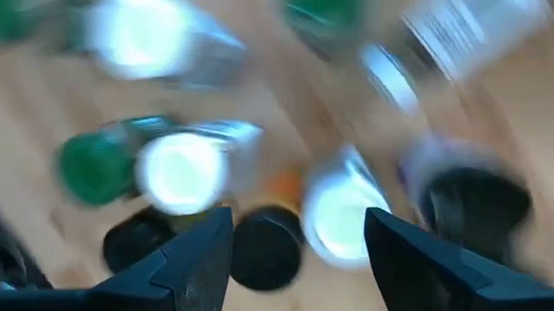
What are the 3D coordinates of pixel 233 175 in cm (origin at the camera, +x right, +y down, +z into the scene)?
(-2.5, 1.2, 19.3)

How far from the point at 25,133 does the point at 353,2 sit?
33.6cm

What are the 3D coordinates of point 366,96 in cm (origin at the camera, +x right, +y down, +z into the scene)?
(6.8, -4.5, 25.7)

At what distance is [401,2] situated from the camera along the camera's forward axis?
240 mm

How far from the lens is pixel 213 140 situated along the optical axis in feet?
0.611

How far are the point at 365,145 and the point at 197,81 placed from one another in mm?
138

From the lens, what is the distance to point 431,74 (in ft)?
0.694

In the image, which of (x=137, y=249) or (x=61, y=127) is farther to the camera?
(x=61, y=127)

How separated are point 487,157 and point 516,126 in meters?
0.029

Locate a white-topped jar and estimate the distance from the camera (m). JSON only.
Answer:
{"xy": [340, 216], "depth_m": 0.166}

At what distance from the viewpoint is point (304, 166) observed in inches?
10.88

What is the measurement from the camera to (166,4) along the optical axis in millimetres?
162

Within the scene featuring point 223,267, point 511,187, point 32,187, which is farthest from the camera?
point 32,187

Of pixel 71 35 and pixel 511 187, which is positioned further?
pixel 71 35

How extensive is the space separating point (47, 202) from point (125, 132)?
19.5 cm

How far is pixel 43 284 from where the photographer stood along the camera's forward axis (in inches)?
13.70

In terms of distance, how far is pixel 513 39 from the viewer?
0.765 feet

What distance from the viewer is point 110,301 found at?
0.125ft
